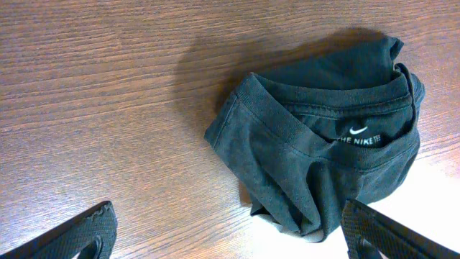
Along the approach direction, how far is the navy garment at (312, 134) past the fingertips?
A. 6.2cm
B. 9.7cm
B.
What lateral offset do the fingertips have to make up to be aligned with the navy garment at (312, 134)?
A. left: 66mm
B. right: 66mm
B.
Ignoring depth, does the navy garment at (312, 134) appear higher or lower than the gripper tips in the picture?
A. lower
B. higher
B.
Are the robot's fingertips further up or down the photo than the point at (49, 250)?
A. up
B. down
A.
